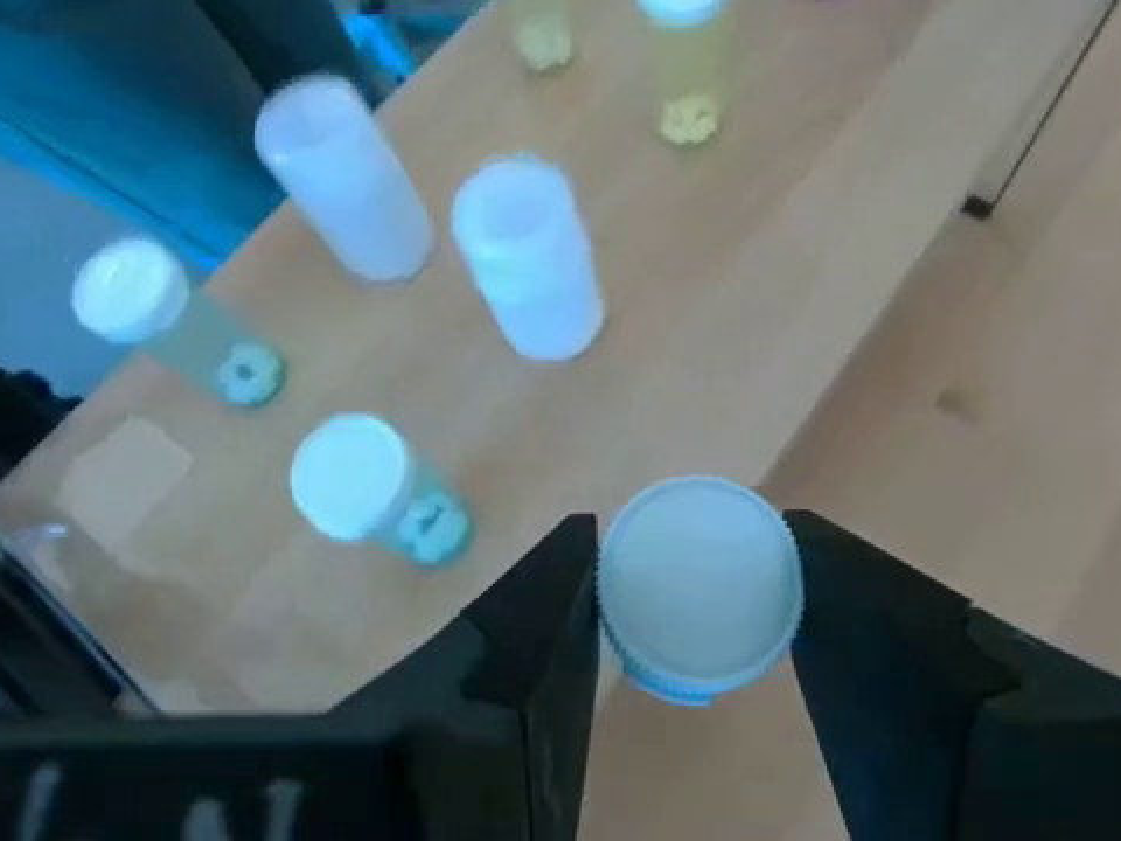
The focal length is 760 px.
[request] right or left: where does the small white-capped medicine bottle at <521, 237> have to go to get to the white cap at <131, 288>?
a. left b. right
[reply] a. left
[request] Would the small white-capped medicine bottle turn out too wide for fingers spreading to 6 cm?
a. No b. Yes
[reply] a. No
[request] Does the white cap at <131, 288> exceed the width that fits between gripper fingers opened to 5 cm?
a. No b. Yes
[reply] a. No
